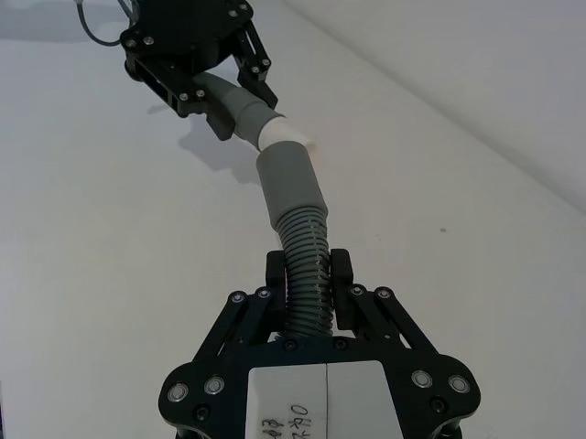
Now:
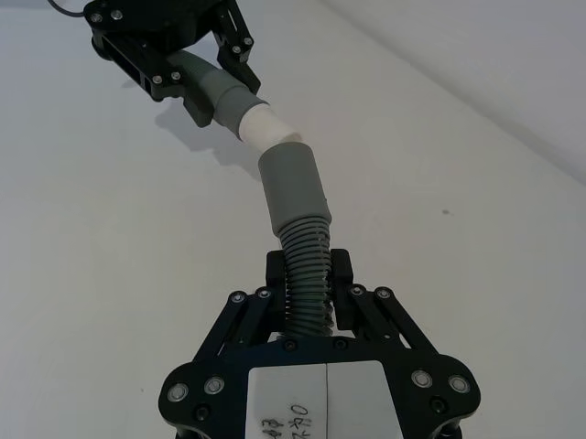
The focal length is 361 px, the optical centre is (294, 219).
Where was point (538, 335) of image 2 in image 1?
[533, 346]
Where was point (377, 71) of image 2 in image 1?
[384, 99]
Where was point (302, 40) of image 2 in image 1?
[314, 70]
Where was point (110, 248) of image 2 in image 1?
[137, 257]
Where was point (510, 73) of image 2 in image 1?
[508, 102]
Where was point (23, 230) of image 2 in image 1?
[60, 240]
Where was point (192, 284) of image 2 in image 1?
[211, 292]
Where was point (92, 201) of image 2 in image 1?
[122, 215]
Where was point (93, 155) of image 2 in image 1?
[123, 173]
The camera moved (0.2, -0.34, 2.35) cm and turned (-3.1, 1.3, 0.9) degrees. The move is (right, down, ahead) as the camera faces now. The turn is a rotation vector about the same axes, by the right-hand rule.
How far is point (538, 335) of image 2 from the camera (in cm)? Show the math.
Match in image 1: (533, 346)
Lens distortion: small
Corrected for the turn = (533, 346) rotated by (3.1, -1.3, -0.9) degrees = (519, 319)
Disparity in x = 519 - 538 = -19 px
Pixels from centre = 519 - 294 = 225 px
Depth = (focal length * move right - pixels from centre * move ahead) / disparity = (361 * 0.2 - 225 * 2.35) / (-19) = (72.2 - 528.75) / (-19) = -456.55 / (-19) = 24.0 cm
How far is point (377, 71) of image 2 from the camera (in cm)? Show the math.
Match in image 1: (384, 99)
Lens distortion: small
Corrected for the turn = (384, 99) rotated by (3.1, -1.3, -0.9) degrees = (375, 76)
Disparity in y = 76 - 71 = 5 px, too small to triangulate
Depth ≈ 40.2 cm
